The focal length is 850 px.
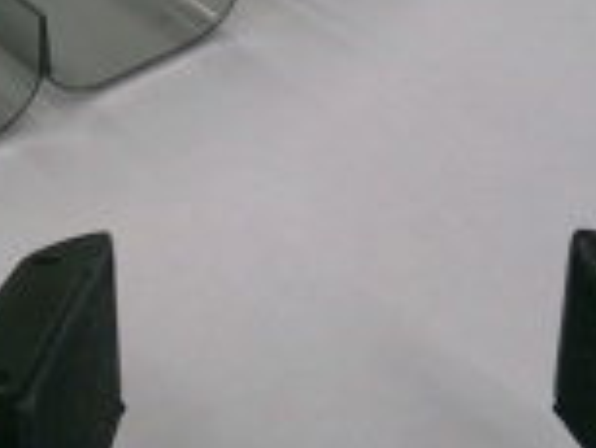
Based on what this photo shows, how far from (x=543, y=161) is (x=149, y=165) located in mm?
93

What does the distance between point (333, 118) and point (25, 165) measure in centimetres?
7.2

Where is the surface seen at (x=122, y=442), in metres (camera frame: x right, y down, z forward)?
(-0.029, 0.036, 0.137)

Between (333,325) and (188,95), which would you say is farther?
(188,95)

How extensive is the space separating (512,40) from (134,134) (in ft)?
0.373

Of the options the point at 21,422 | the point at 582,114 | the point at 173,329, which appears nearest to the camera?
the point at 21,422

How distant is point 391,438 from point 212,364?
3.4cm

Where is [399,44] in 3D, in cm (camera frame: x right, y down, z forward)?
(2.7, -4.8, 22.9)

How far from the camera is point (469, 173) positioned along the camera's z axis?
0.198m

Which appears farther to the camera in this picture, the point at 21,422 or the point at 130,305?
the point at 130,305

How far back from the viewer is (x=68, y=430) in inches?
2.98

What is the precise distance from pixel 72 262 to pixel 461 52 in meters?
0.166

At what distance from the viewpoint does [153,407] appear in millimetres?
143

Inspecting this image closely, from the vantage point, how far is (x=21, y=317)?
0.253 feet

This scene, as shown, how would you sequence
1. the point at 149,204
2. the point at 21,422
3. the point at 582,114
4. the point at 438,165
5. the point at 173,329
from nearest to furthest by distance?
the point at 21,422 → the point at 173,329 → the point at 149,204 → the point at 438,165 → the point at 582,114

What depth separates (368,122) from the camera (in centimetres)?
20.4

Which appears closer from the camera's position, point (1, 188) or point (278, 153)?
point (1, 188)

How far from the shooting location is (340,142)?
19.7 centimetres

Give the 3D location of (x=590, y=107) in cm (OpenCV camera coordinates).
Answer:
(7.6, -3.0, 22.3)

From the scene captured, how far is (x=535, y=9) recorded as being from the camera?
253 millimetres

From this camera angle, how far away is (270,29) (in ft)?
0.734

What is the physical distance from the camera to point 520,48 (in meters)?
0.237

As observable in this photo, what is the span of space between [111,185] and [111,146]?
12mm
